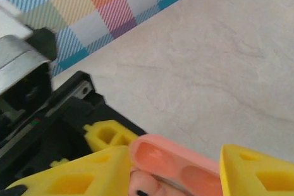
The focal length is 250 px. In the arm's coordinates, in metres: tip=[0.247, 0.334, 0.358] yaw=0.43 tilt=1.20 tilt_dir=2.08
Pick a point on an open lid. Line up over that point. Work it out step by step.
Open lid: pixel (183, 167)
Where the gripper would land: (193, 193)
Error right in the image ≈ -0.004 m
Error up in the image ≈ 0.012 m
Image right, in the arm's axes = (cos(yaw), sin(yaw)) = (cos(0.43), sin(0.43)) = (0.909, 0.417)
Image up, in the arm's axes = (-sin(yaw), cos(yaw)) = (-0.417, 0.909)
Move = error right × image right + error up × image up = -0.004 × (0.909, 0.417) + 0.012 × (-0.417, 0.909) = (-0.009, 0.009) m
Goal = tip + move = (0.247, 0.334) + (-0.009, 0.009) = (0.238, 0.343) m
Length of the move = √((-0.009)² + 0.009²) = 0.013 m
Lined up already (within 0.02 m)? 0.013 < 0.02, so yes
